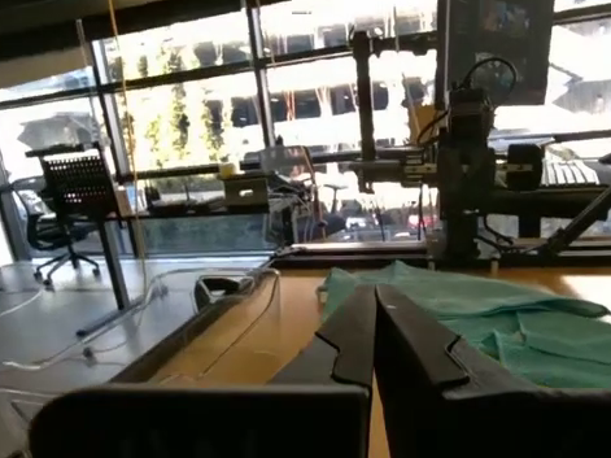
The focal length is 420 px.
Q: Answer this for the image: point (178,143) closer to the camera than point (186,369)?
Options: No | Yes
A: No
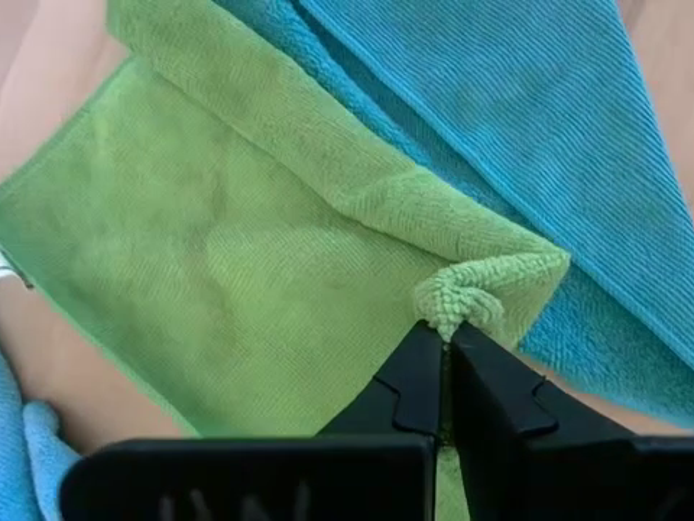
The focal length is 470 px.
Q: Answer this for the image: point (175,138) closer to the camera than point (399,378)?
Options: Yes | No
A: No
